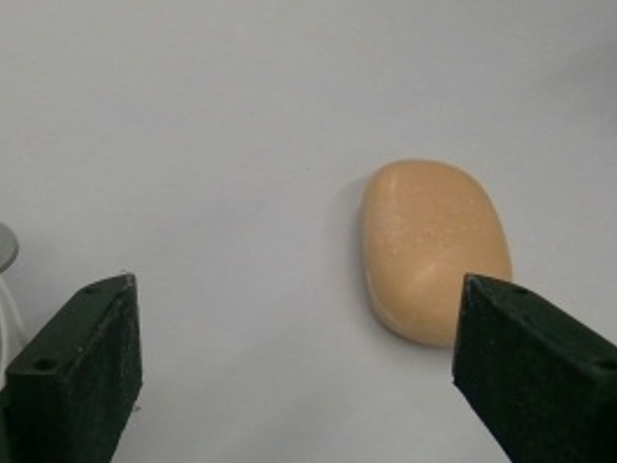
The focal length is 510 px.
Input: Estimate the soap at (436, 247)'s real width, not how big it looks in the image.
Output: 6 centimetres
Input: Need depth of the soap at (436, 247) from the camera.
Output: It's about 19 centimetres away.
